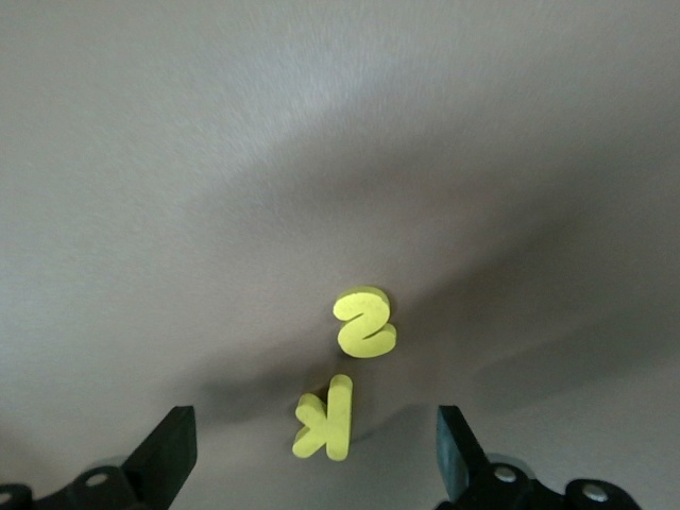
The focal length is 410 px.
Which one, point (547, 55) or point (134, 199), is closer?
point (547, 55)

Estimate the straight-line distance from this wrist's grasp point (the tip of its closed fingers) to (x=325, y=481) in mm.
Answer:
32

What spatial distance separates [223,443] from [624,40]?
0.200 meters

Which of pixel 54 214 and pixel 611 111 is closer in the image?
pixel 611 111

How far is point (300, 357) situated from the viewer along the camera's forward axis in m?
0.157

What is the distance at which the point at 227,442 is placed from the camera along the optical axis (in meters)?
0.170

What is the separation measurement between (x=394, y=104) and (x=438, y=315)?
74mm

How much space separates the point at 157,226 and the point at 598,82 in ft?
0.500

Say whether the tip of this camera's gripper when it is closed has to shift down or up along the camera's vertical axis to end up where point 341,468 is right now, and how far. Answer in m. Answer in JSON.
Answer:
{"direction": "down", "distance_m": 0.024}

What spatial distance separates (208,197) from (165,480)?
3.60 inches

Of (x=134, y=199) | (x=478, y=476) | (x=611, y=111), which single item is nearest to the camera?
(x=478, y=476)

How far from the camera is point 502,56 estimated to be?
0.124 metres

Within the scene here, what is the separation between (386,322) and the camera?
14.4cm

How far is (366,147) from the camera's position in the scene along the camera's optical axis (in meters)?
0.135

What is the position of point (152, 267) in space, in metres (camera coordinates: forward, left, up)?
(0.152, 0.071, -0.003)

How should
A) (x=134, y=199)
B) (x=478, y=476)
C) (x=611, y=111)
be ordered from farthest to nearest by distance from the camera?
(x=134, y=199), (x=611, y=111), (x=478, y=476)

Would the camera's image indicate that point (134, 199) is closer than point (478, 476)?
No

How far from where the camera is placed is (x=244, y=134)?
137 millimetres

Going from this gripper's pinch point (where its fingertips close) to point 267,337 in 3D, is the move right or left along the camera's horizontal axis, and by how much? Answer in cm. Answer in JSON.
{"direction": "left", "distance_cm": 1.8}

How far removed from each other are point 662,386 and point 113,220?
20.8 cm

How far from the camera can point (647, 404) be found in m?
0.150

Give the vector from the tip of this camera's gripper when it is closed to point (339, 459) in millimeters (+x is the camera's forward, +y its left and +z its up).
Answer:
(-3, -9, -17)

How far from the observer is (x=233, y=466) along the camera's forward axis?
174mm

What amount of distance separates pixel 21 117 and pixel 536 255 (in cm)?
18.3

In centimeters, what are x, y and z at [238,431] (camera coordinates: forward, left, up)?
(16.9, 4.3, -7.1)

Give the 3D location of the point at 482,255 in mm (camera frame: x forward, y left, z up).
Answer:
(141, -48, 1)

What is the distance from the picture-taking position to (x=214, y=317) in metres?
0.155
